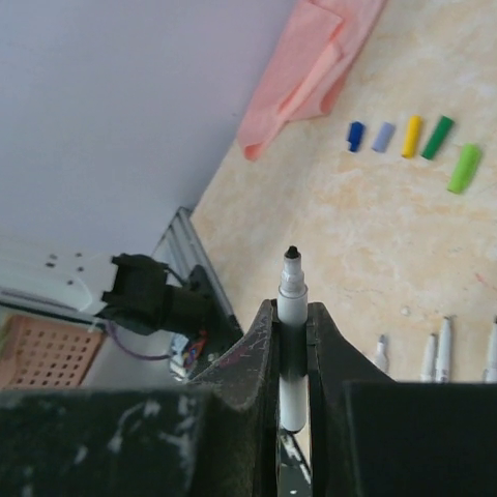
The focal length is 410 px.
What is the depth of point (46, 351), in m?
0.828
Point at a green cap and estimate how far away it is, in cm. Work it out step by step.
Position in the image: (470, 154)
Edges: (456, 192), (474, 144)
Span in pixels = sqrt((474 - 456)**2 + (192 - 144)**2) = 51 px
Actual span ~ 4.2 cm
Depth = focal length * actual span / span in pixels = 410 * 4.2 / 51 = 33.8 cm
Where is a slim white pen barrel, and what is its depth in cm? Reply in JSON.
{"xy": [431, 346], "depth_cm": 30.4}
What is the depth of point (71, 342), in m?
0.852
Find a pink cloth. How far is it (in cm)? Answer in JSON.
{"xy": [325, 33], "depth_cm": 59.4}
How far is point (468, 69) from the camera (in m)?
0.375
